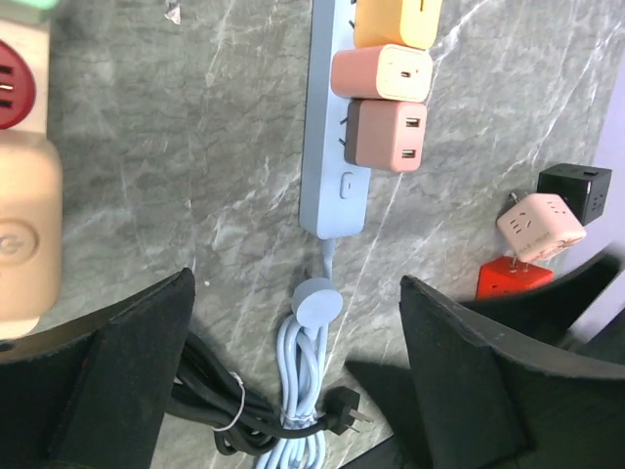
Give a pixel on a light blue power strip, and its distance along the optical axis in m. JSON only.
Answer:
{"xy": [331, 127], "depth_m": 0.243}

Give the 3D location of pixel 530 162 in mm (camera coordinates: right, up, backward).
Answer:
(263, 89, -455)

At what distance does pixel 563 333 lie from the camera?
0.670ft

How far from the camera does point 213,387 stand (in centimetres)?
25.2

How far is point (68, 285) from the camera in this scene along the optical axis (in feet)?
0.685

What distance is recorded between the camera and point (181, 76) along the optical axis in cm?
21.0

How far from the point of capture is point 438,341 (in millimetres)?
105

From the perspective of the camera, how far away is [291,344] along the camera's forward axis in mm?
289

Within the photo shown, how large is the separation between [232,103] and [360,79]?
7.8cm

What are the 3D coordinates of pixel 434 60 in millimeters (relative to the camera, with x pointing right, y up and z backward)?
(102, 147, -315)

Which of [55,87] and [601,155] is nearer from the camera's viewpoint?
[55,87]

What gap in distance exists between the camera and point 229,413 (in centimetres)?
25.8

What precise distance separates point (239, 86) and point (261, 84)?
15 mm

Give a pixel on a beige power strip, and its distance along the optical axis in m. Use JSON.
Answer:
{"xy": [23, 234], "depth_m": 0.115}

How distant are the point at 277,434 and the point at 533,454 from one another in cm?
25.8

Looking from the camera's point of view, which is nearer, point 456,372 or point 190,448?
point 456,372

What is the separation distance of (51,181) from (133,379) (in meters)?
0.066

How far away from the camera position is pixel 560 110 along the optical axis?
1.508ft

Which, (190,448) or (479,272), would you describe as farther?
(479,272)
